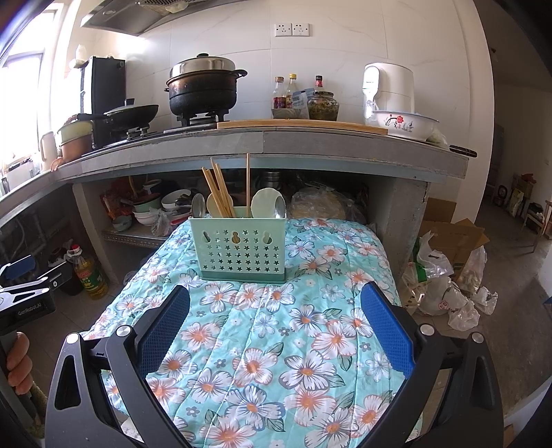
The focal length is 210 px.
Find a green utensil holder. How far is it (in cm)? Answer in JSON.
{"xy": [234, 249], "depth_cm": 40.1}
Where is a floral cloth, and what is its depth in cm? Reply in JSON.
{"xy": [273, 366], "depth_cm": 26.6}
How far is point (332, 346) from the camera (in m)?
0.284
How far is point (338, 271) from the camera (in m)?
0.436
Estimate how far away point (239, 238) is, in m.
0.390
